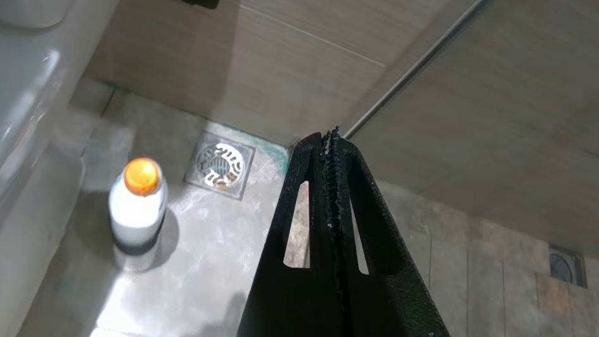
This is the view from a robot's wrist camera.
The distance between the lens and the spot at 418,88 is 54.3 centimeters.
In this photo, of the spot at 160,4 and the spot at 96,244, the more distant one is the spot at 96,244.
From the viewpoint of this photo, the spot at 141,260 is 51.9 centimeters away.
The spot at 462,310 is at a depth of 74.0 centimeters.
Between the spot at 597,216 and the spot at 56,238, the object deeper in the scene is the spot at 597,216.
